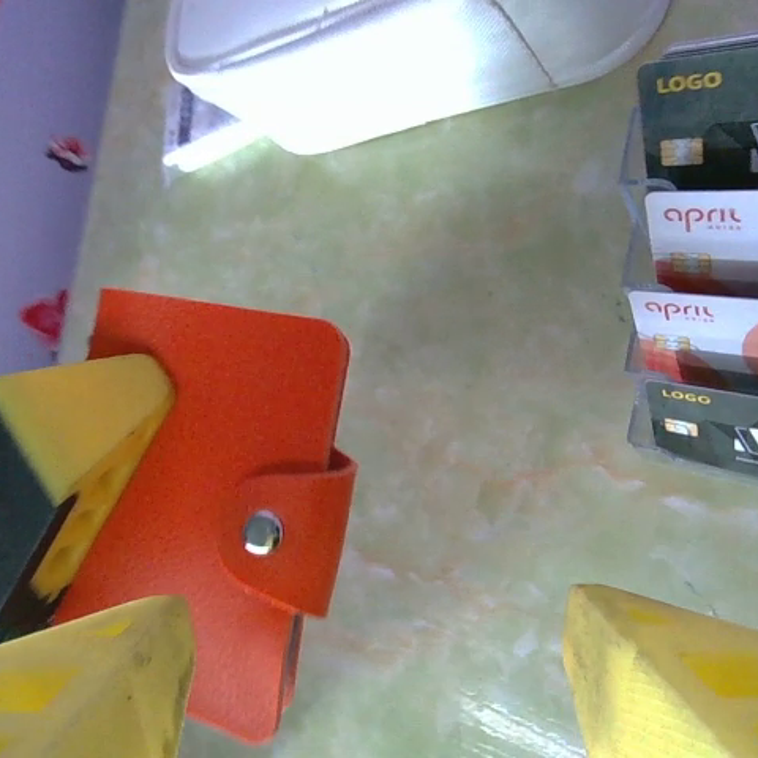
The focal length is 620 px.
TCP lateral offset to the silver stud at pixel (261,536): 2.6 centimeters left
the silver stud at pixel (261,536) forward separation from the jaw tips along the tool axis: 4.3 centimeters
